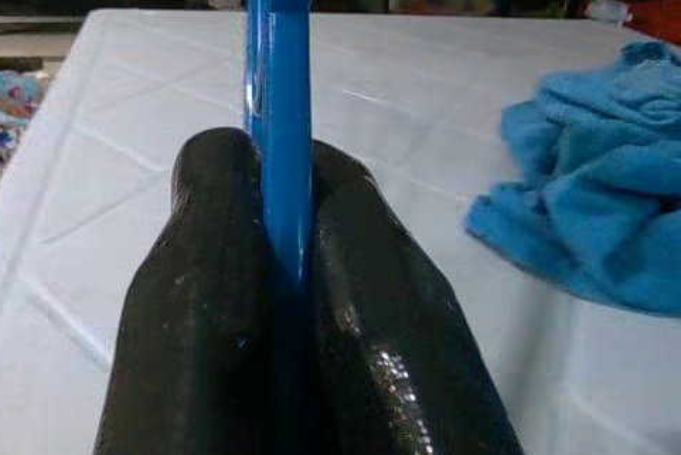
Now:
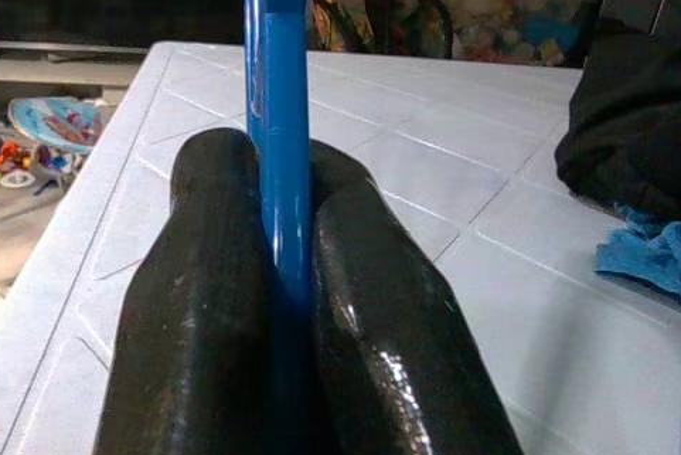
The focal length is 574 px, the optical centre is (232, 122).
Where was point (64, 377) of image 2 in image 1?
[17, 338]
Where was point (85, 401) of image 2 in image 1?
[39, 358]
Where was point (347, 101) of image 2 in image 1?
hidden
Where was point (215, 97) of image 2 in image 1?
[156, 63]
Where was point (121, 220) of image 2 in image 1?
[64, 188]
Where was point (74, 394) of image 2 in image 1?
[27, 353]
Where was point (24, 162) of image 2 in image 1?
out of view
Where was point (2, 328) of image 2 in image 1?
out of view
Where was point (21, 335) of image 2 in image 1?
out of view
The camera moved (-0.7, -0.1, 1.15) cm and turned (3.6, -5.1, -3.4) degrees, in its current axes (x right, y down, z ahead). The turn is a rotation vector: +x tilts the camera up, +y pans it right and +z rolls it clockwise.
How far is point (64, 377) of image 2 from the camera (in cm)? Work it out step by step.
Same point in image 1: (17, 338)
Lens distortion: small
With the camera's turn undone = (17, 338) rotated by (-3.6, 5.1, 3.4) degrees = (56, 361)
Disparity in y = 361 - 377 = -16 px
Pixels from centre = 361 - 122 = 239 px
Depth = (focal length * move down - pixels from centre * move ahead) / disparity = (574 * (-0.1) - 239 * 1.15) / (-16) = (-57.4 - 274.85) / (-16) = -332.25 / (-16) = 20.8 cm
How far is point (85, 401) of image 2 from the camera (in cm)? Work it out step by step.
Same point in image 1: (39, 358)
Lens distortion: small
With the camera's turn undone = (39, 358) rotated by (-3.6, 5.1, 3.4) degrees = (75, 384)
Disparity in y = 384 - 401 = -17 px
Pixels from centre = 384 - 122 = 262 px
Depth = (focal length * move down - pixels from centre * move ahead) / disparity = (574 * (-0.1) - 262 * 1.15) / (-17) = (-57.4 - 301.3) / (-17) = -358.7 / (-17) = 21.1 cm
